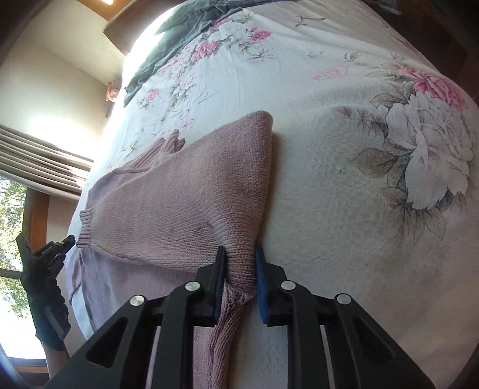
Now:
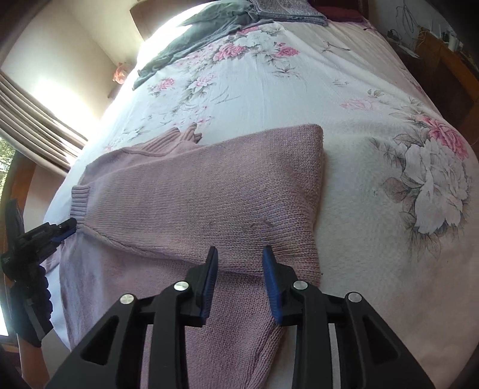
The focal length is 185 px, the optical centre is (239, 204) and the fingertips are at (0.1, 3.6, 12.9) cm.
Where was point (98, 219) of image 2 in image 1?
[101, 237]
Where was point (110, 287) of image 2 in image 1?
[119, 293]
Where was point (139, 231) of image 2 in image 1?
[128, 243]
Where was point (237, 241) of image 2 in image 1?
[191, 244]
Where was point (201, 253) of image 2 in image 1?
[166, 257]
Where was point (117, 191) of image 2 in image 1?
[111, 210]
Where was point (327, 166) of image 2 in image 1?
[281, 152]
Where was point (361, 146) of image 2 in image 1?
[324, 119]
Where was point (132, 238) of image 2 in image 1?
[124, 250]
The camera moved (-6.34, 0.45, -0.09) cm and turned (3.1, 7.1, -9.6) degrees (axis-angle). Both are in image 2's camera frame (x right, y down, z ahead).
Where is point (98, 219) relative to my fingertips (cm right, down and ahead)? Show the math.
Match in image 1: (101, 237)
Lens distortion: too large to triangulate
Depth ≈ 20.7 cm
Right of the camera ≈ -20.2 cm
Down from the camera ≈ 2.2 cm
Offset = (right, down, depth) - fingertips = (-20.2, 2.2, 20.7) - (0.1, 3.6, 12.9) = (-20.3, -1.4, 7.8) cm
If I closed now, would that point be between the fingertips? no
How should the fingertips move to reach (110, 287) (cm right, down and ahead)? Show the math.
Match in image 1: (119, 293)
Lens distortion: too large to triangulate
Depth ≈ 18.2 cm
Right of the camera ≈ -17.1 cm
Down from the camera ≈ 11.0 cm
Offset = (right, down, depth) - fingertips = (-17.1, 11.0, 18.2) - (0.1, 3.6, 12.9) = (-17.2, 7.4, 5.3) cm
If I closed now, would that point be between the fingertips? no
